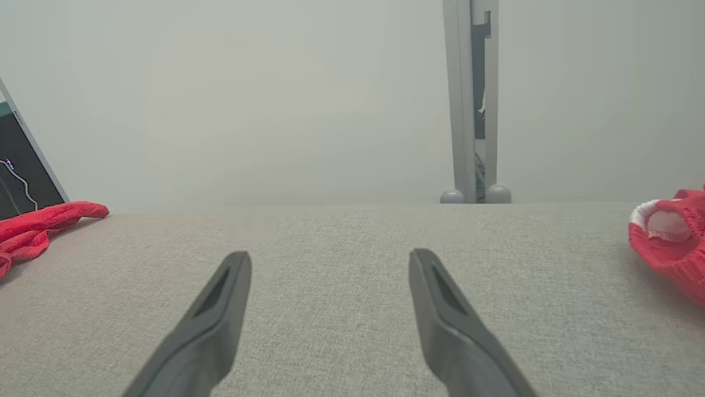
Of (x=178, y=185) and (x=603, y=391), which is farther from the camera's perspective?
(x=178, y=185)

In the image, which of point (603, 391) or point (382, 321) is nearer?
point (603, 391)

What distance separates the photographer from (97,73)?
775mm

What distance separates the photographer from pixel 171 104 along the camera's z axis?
762 mm

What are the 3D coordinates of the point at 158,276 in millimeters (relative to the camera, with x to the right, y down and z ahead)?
(-173, 69, 335)

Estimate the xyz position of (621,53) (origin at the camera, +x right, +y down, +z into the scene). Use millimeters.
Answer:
(351, -189, 543)

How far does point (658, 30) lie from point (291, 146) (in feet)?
1.810

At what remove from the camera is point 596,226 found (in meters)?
0.305

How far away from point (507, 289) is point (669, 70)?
0.477 metres

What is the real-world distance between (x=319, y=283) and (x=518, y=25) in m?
0.477

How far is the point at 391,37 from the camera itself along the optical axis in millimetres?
605

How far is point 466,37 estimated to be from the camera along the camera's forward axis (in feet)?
1.920

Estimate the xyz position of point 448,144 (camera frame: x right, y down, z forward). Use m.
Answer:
(0.153, -0.086, 0.655)

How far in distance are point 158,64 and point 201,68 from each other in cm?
9.6

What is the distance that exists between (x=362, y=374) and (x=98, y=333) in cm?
20.7

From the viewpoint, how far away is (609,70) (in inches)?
21.82

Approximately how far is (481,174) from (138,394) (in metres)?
0.666

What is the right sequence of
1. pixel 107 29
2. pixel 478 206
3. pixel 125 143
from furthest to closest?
pixel 125 143 > pixel 107 29 > pixel 478 206

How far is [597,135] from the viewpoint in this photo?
1.950 feet

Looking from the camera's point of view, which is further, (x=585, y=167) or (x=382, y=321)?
(x=585, y=167)

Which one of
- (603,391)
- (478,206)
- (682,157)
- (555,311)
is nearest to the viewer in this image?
(603,391)

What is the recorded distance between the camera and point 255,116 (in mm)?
725

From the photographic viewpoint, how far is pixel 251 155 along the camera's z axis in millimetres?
766
